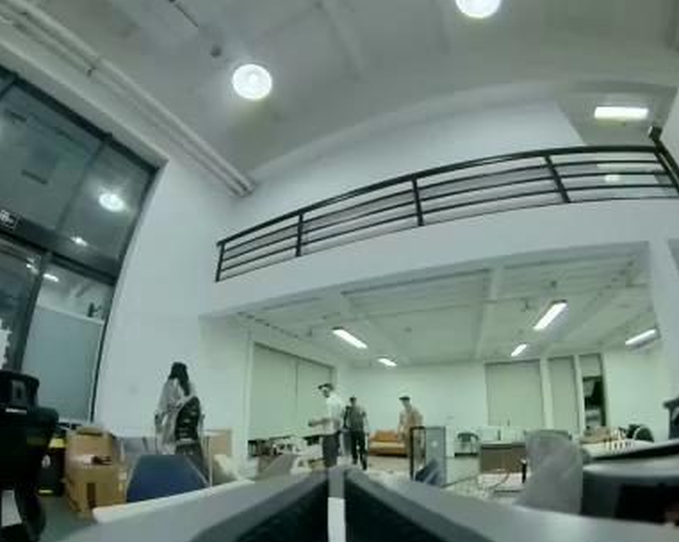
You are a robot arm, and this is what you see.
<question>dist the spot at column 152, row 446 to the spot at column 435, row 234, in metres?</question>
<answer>3.698 m or so.</answer>
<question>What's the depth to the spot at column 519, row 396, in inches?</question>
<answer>204.7 in.</answer>
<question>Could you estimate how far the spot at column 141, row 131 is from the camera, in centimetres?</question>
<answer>Approximately 321.3 cm.</answer>
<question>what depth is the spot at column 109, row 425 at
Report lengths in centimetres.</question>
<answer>The camera is 203.6 cm from the spot at column 109, row 425.</answer>
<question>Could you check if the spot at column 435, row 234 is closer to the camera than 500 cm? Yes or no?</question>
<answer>Yes</answer>
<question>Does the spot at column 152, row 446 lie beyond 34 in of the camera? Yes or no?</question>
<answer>Yes</answer>
